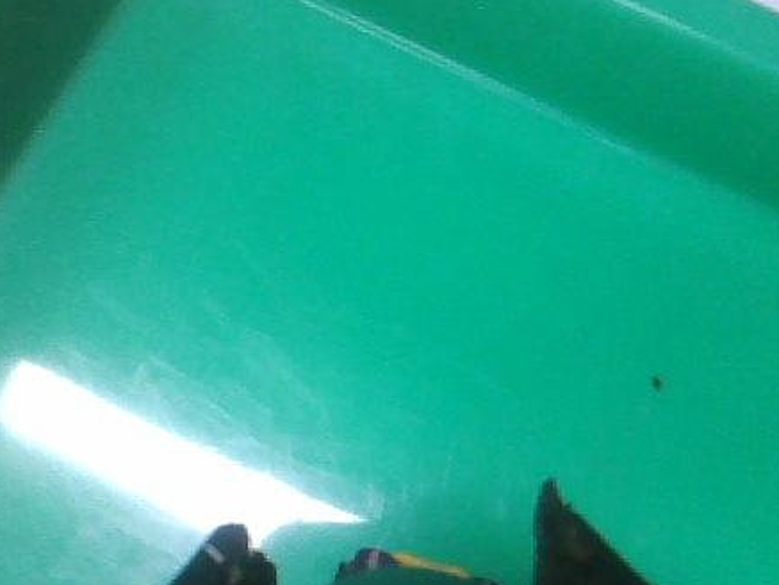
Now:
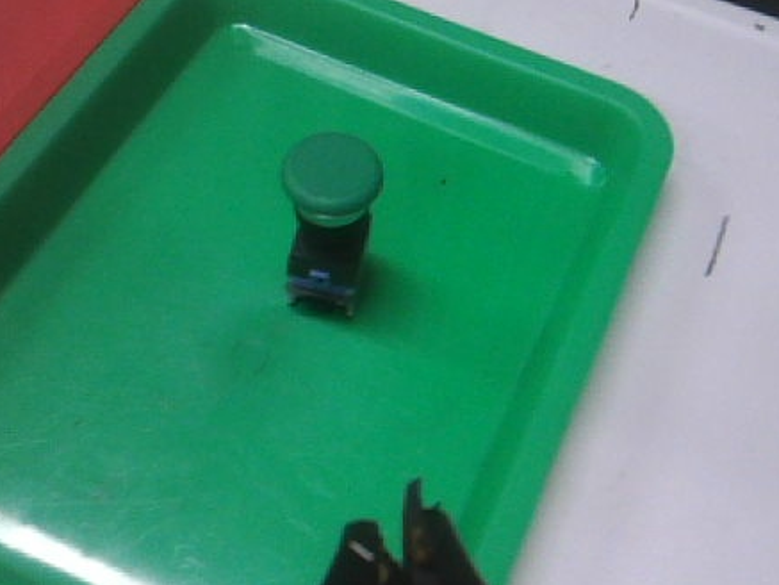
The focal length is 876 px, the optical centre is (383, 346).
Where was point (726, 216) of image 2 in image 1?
out of view
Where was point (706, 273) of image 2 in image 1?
out of view
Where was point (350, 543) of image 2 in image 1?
on the gripper
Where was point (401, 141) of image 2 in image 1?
[565, 266]
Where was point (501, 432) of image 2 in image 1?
out of view
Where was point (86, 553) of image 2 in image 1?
out of view
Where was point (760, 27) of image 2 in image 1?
out of view
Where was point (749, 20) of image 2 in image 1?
out of view
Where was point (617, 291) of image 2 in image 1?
out of view
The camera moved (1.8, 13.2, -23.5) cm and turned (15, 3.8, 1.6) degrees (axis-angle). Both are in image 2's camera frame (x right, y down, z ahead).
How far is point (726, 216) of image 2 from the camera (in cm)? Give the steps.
In image 1: out of view, so can't triangulate
Depth by eye ≈ 42.4 cm
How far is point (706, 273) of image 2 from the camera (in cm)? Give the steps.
In image 1: out of view, so can't triangulate
Depth by eye ≈ 40.6 cm
